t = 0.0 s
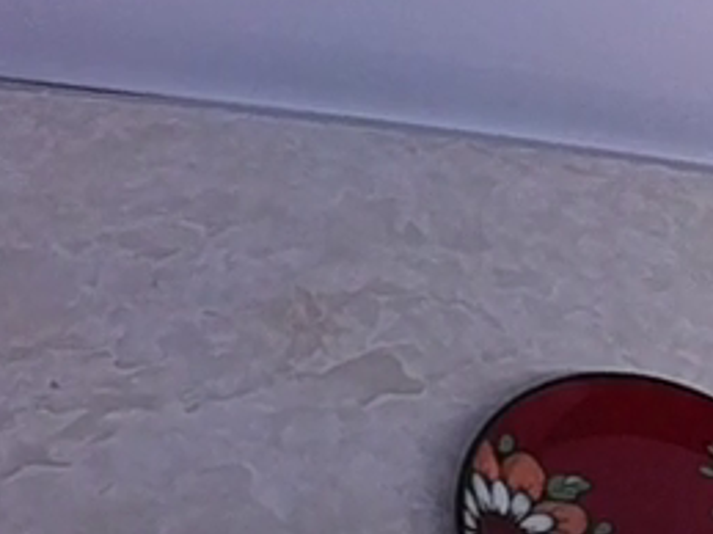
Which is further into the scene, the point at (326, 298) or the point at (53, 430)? the point at (326, 298)
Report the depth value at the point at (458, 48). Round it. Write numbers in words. fifty-six centimetres
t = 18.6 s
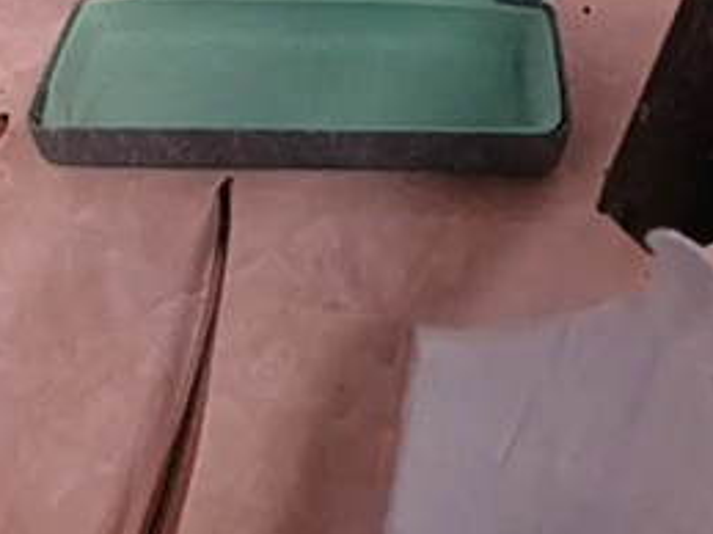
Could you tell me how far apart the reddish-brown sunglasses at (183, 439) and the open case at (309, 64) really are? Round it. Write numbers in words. twelve centimetres
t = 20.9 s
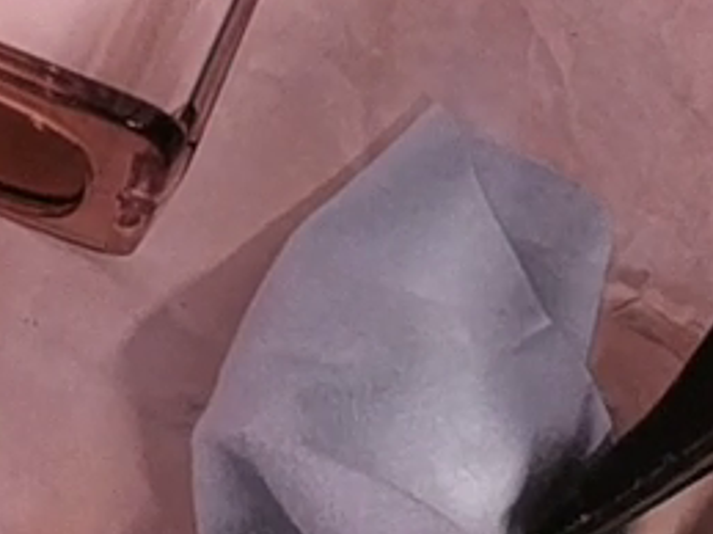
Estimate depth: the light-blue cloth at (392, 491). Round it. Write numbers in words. thirteen centimetres
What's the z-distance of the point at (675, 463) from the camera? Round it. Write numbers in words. twelve centimetres
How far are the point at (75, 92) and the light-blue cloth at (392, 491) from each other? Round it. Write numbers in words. seven centimetres
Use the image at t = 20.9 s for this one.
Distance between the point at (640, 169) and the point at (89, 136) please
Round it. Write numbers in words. twelve centimetres
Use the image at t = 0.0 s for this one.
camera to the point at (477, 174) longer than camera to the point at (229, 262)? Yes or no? yes
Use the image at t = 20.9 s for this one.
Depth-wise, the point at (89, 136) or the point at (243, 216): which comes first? the point at (89, 136)
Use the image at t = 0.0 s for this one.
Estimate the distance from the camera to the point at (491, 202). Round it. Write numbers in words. fifty-two centimetres
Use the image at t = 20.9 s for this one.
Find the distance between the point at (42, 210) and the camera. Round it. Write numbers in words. thirteen centimetres
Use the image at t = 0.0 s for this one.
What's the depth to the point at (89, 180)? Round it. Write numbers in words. forty-nine centimetres
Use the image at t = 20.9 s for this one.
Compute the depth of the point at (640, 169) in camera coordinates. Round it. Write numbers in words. eighteen centimetres
